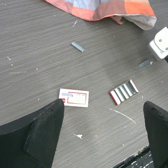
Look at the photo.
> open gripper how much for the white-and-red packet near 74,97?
roughly 3.8 centimetres
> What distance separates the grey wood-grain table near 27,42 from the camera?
roughly 36.9 centimetres
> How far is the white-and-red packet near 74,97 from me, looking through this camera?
roughly 35.5 centimetres
